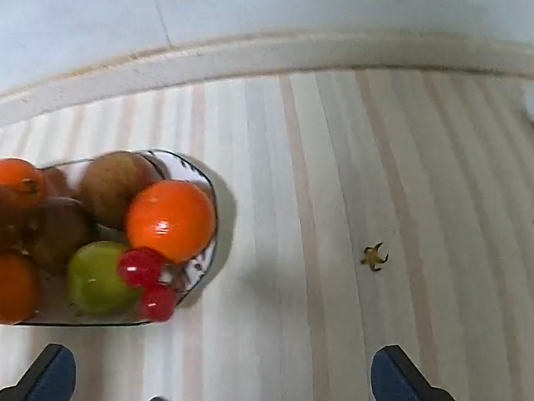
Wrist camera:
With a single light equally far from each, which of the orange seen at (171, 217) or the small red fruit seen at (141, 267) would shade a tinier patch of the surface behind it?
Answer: the small red fruit
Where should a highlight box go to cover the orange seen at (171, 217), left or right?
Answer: left
